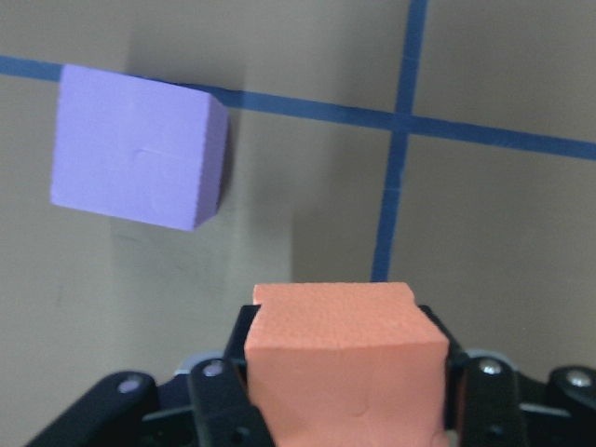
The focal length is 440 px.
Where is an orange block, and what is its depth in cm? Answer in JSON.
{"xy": [346, 358], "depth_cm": 11.3}
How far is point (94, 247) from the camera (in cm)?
24.3
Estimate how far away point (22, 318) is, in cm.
24.7
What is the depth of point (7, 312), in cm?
24.6
